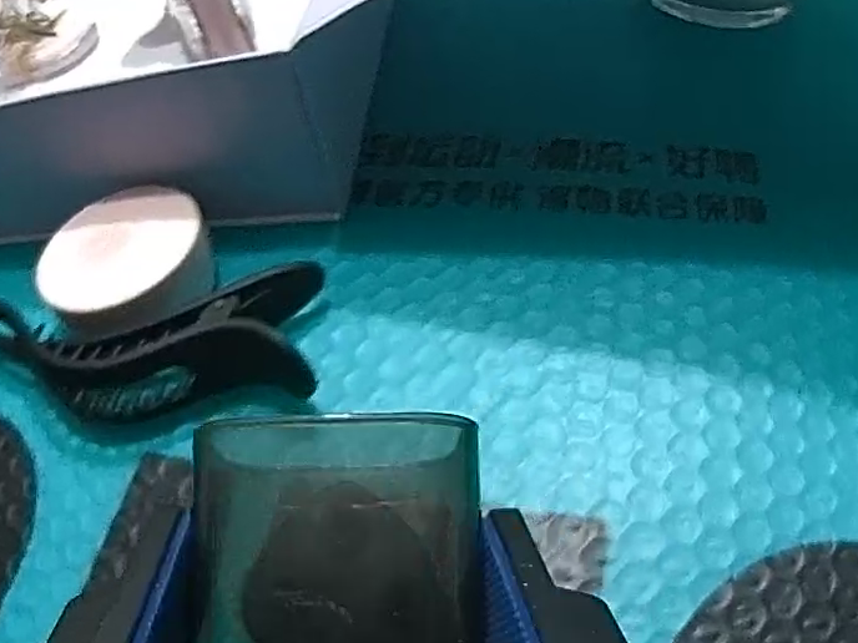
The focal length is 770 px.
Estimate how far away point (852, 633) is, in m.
0.115
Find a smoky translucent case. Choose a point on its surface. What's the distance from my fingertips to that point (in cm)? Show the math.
Where the fingertips would meet: pixel (343, 534), depth ≈ 12.9 cm
Smoky translucent case: pixel (336, 571), depth ≈ 10.0 cm
Ahead = object depth − fingertip depth = 10.0 − 12.9 = -2.9 cm
Right of the fingertips ≈ -0.1 cm
Down from the fingertips ≈ -0.3 cm
Straight-line distance = √(ahead² + right² + down²) = √((-2.9)² + (-0.1)² + (-0.3)²) = 2.9 cm
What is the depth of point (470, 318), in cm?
18.7
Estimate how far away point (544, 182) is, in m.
0.213
